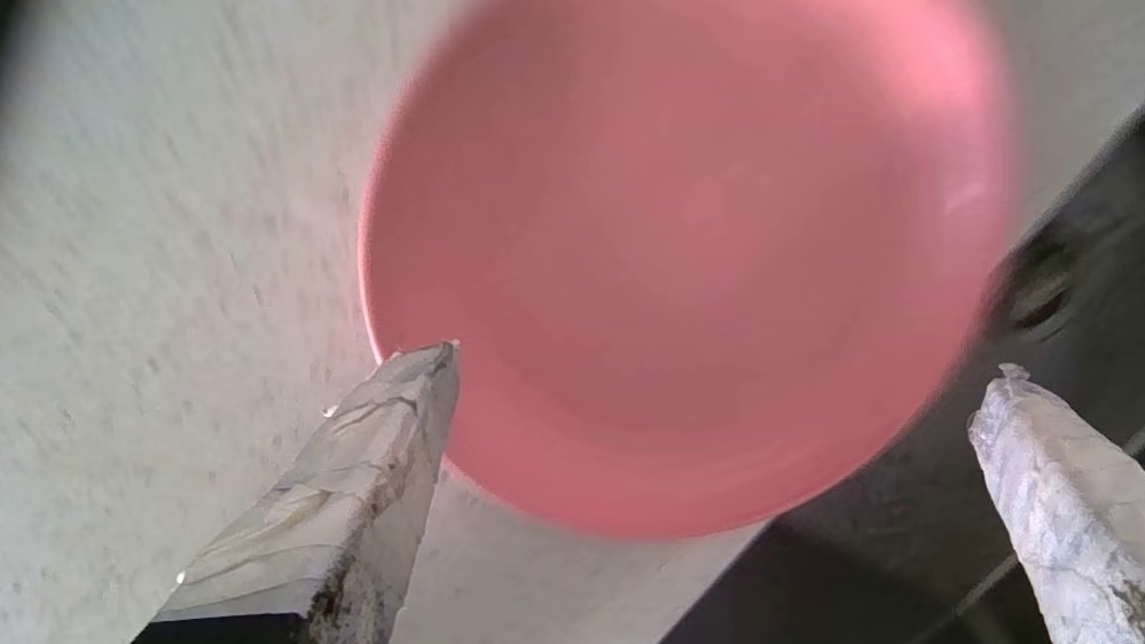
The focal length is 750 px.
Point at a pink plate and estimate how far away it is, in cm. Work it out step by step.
Location: (687, 206)
Edge pixels: (361, 267), (993, 267)
Size in the image = 993 − 361 = 632 px
Physical size ≈ 20.6 cm
Distance from the camera = focal length × physical size / size in the image = 750 × 20.6 / 632 = 24.4 cm
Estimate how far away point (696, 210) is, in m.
0.25
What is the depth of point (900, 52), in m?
0.22
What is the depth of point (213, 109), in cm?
20.5
